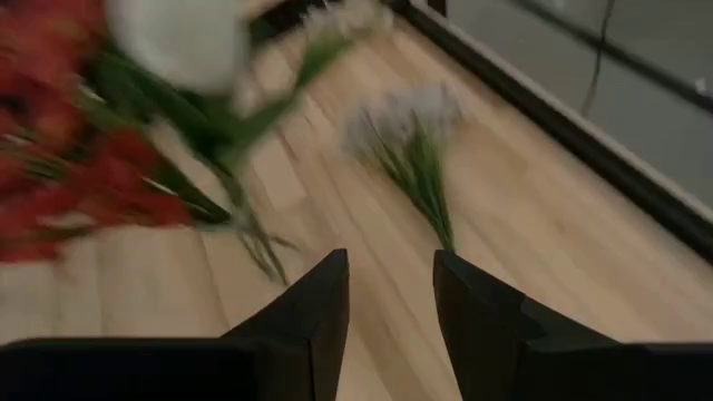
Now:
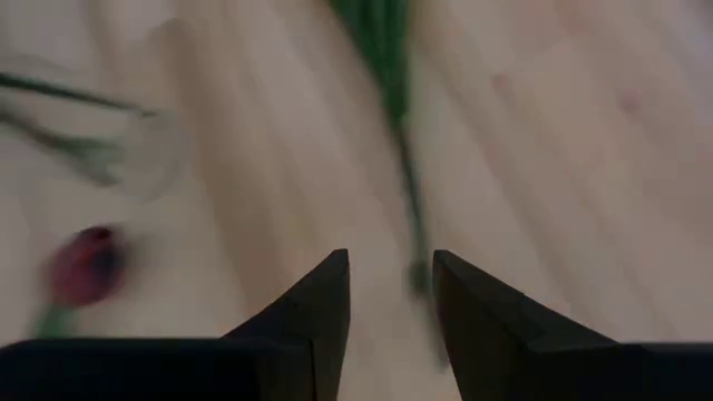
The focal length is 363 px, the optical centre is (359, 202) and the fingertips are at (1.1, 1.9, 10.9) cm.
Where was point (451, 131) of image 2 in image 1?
[476, 246]
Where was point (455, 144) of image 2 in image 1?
[480, 252]
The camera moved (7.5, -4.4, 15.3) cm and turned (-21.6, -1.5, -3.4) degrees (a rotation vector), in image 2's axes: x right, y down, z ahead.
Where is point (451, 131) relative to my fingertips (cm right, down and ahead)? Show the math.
In image 1: (476, 246)
Lens distortion: small
Without the rotation = (476, 246) rotated by (21.6, 1.5, 3.4) degrees = (491, 114)
Shift in x = 491 − 451 = 40 px
Pixels from centre = 491 − 359 = 132 px
Depth = (focal length × move right − pixels from centre × move ahead) ÷ shift = (363 × 7.5 − 132 × 15.3) ÷ 40 = (2722.5 − 2019.6) ÷ 40 = 702.9 ÷ 40 = 17.6 cm
Right of the camera = (x − centre x) × depth ÷ focal length = (451 − 359) × 17.6 ÷ 363 = 4.5 cm
Down from the camera = (y − centre y) × depth ÷ focal length = (131 − 202) × 17.6 ÷ 363 = -3.4 cm
From the fingertips = (right, down, depth) − fingertips = (4.5, -3.4, 17.6) − (1.1, 1.9, 10.9) = (3.4, -5.3, 6.7) cm
Between the fingers? no
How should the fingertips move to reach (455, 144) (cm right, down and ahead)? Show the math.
In image 1: (480, 252)
Lens distortion: small
Without the rotation = (480, 252) rotated by (21.6, 1.5, 3.4) degrees = (494, 121)
Shift in x = 494 − 455 = 39 px
Pixels from centre = 494 − 359 = 135 px
Depth = (focal length × move right − pixels from centre × move ahead) ÷ shift = (363 × 7.5 − 135 × 15.3) ÷ 39 = (2722.5 − 2065.5) ÷ 39 = 657 ÷ 39 = 16.8 cm
Right of the camera = (x − centre x) × depth ÷ focal length = (455 − 359) × 16.8 ÷ 363 = 4.4 cm
Down from the camera = (y − centre y) × depth ÷ focal length = (144 − 202) × 16.8 ÷ 363 = -2.7 cm
From the fingertips = (right, down, depth) − fingertips = (4.4, -2.7, 16.8) − (1.1, 1.9, 10.9) = (3.3, -4.6, 5.9) cm
Between the fingers? no
